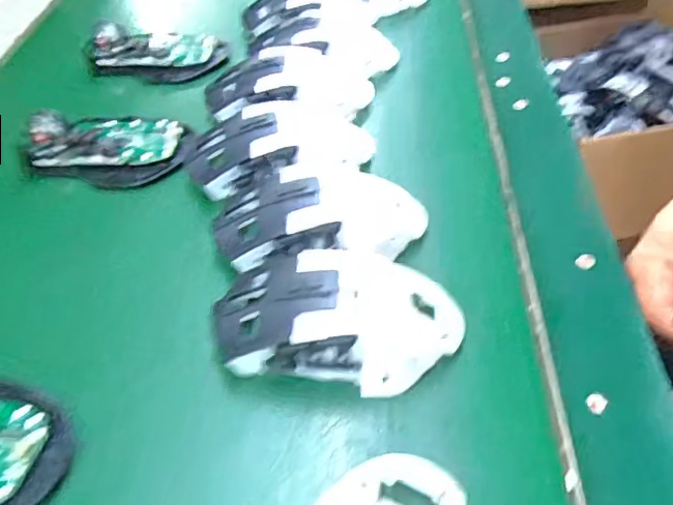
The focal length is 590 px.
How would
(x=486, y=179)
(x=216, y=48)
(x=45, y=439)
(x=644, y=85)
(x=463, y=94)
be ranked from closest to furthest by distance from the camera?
1. (x=45, y=439)
2. (x=486, y=179)
3. (x=463, y=94)
4. (x=216, y=48)
5. (x=644, y=85)

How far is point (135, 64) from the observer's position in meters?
0.477

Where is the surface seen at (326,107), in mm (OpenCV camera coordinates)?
(-7, -98, 401)

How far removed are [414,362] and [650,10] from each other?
1.256m

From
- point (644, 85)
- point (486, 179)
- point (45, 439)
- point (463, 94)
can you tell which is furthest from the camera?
point (644, 85)

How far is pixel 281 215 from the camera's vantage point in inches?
12.12

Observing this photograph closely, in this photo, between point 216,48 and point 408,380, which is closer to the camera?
point 408,380

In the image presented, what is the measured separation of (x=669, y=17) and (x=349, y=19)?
1.055 meters

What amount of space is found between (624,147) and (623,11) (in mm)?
433

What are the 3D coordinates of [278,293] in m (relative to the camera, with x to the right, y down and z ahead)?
(-0.027, 0.019, 0.274)

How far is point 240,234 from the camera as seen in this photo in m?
0.316

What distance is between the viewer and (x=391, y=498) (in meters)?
0.224

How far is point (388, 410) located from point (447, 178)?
0.556 ft

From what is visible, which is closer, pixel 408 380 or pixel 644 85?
pixel 408 380

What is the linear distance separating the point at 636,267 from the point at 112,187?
0.344 m

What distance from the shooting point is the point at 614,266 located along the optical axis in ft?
1.028

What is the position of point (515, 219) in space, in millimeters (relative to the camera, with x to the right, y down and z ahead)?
(106, -19, 350)

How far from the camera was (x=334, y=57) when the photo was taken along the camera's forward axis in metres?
0.437

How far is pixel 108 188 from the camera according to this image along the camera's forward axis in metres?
0.380

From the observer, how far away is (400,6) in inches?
21.19

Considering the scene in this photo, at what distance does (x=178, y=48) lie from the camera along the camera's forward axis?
0.485m

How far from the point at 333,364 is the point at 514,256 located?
12.4cm

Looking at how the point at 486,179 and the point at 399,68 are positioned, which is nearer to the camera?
the point at 486,179
